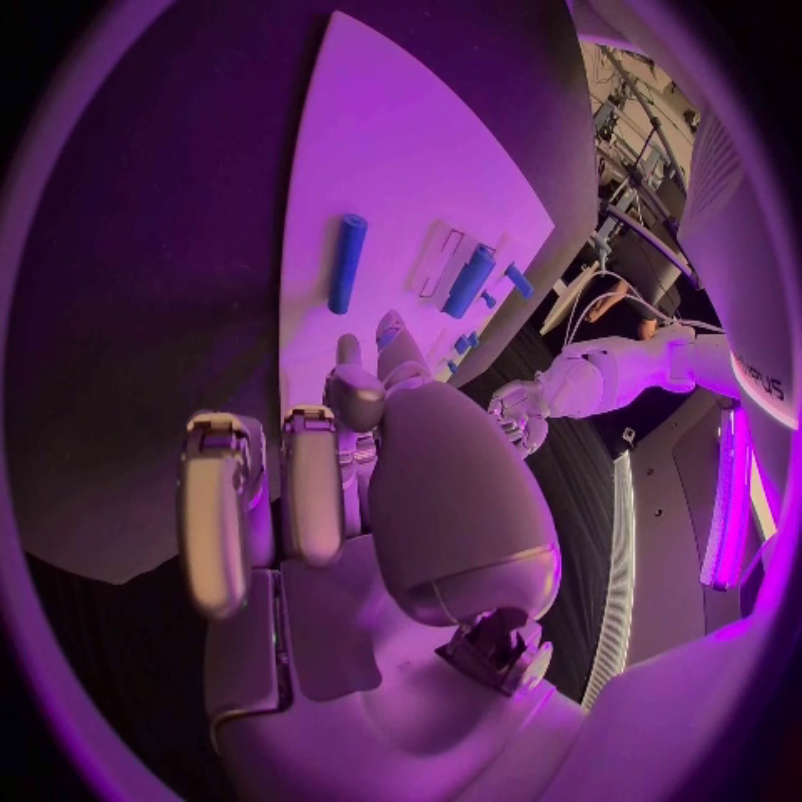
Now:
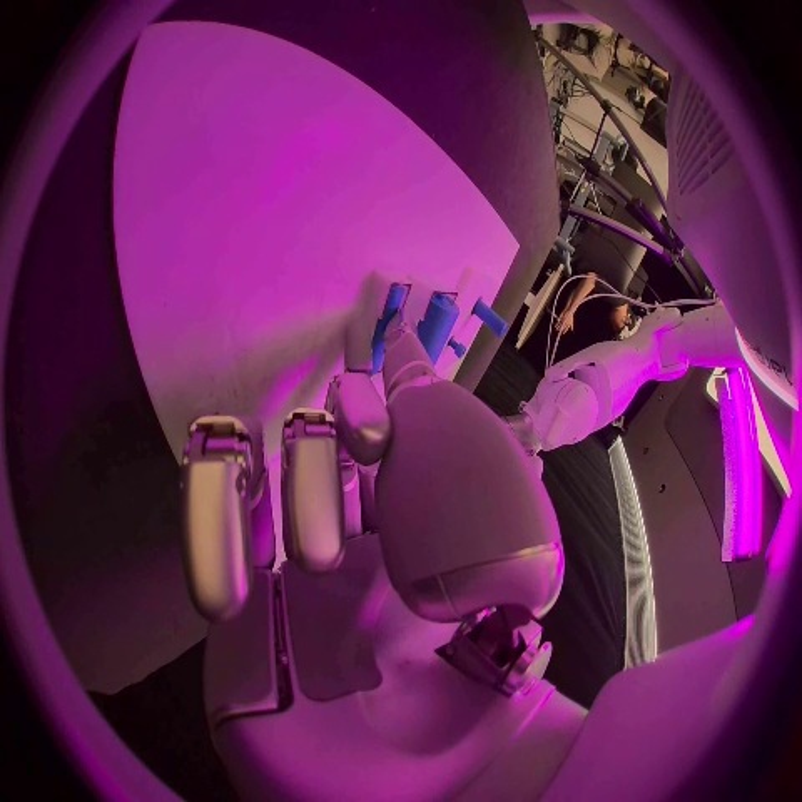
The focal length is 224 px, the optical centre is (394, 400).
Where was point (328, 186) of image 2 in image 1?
[425, 151]
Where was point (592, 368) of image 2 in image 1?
[604, 355]
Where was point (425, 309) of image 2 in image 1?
[470, 255]
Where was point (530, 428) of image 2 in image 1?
[541, 394]
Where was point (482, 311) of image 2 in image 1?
[514, 275]
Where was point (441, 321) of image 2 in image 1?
[481, 269]
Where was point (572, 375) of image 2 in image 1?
[585, 356]
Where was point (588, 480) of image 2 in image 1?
[589, 481]
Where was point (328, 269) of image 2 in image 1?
[413, 205]
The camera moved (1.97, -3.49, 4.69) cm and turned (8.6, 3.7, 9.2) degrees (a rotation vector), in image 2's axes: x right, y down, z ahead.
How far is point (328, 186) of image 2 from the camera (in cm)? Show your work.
Match in image 1: (425, 151)
Lens distortion: too large to triangulate
Estimated depth ≈ 7.1 cm
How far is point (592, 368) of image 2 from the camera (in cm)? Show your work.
Match in image 1: (604, 355)
Lens distortion: too large to triangulate
Estimated depth ≈ 28.2 cm
